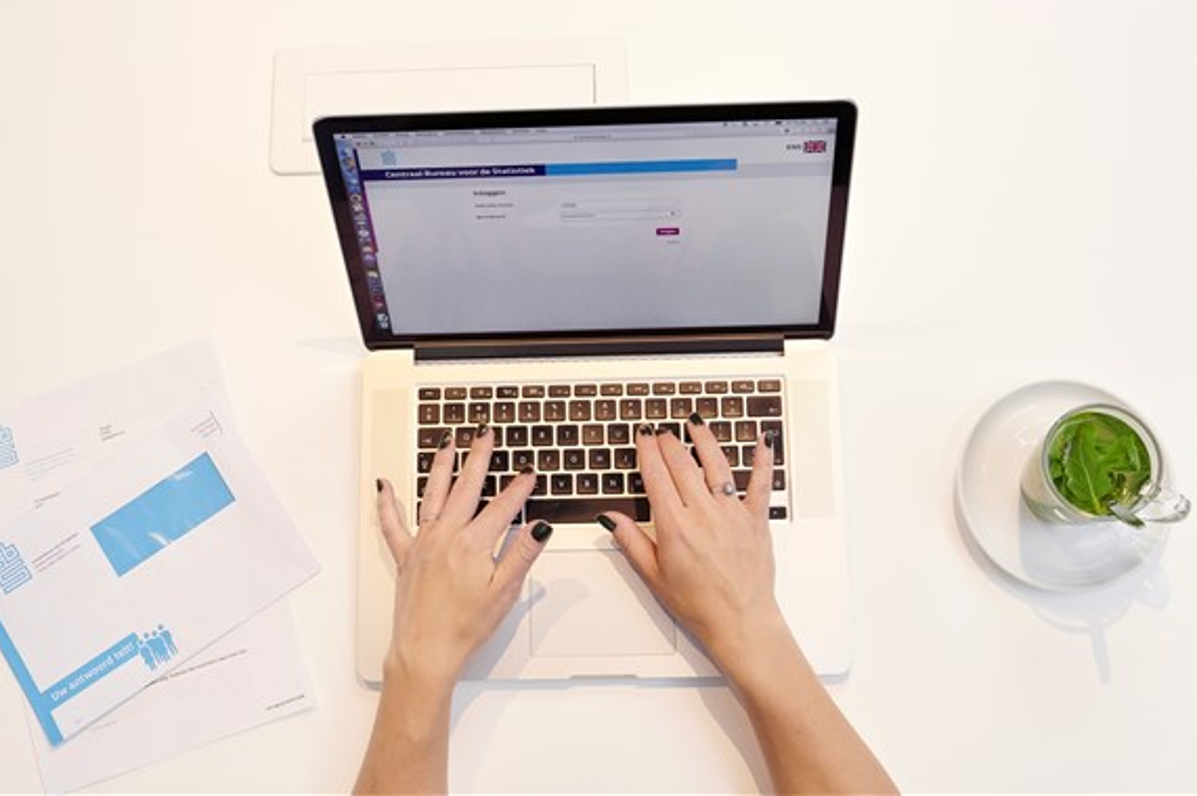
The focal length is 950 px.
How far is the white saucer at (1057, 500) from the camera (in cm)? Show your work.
Endpoints: (955, 503), (1189, 503)
Real size ≈ 19.5 cm
Apparent size = 1189 - 955 = 234 px
Distance from the camera = focal length · real size / apparent size = 950 · 19.5 / 234 = 79.2 cm
